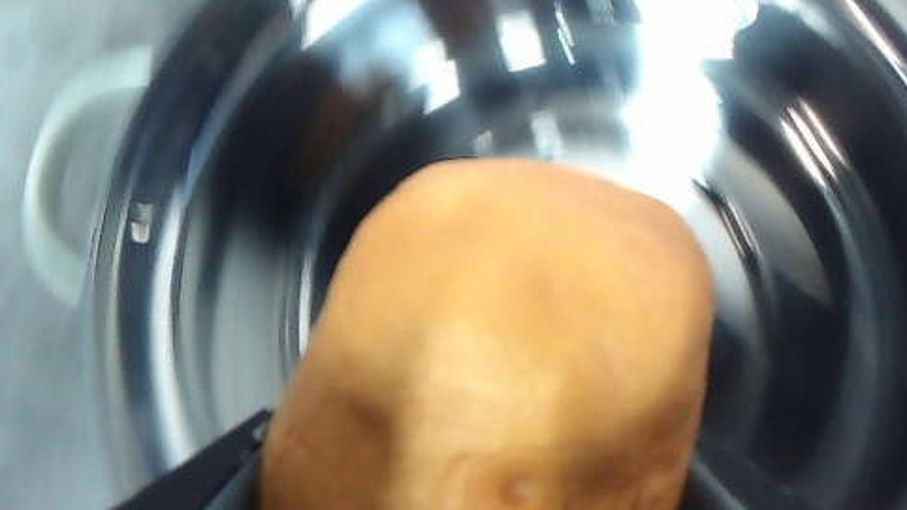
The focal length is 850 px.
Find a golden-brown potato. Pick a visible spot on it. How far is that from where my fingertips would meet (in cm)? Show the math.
Where the fingertips would meet: at (477, 430), depth ≈ 13.4 cm
Golden-brown potato: at (486, 420), depth ≈ 8.3 cm
Ahead = object depth - fingertip depth = 8.3 - 13.4 = -5.1 cm
Right of the fingertips ≈ 0.1 cm
Down from the fingertips ≈ -1.1 cm
Distance = √(ahead² + right² + down²) = √((-5.1)² + 0.1² + (-1.1)²) = 5.2 cm
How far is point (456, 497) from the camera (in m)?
0.082
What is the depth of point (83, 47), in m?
0.408
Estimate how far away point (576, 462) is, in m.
0.085
